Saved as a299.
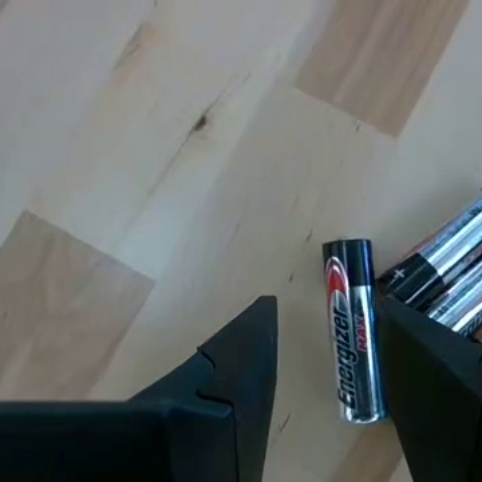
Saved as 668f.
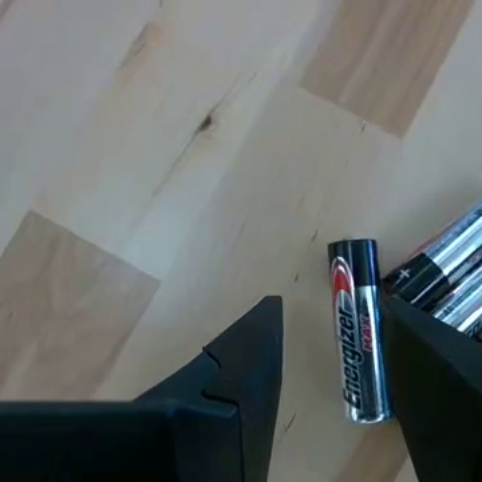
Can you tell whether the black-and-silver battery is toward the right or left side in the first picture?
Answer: right
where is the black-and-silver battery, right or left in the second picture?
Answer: right
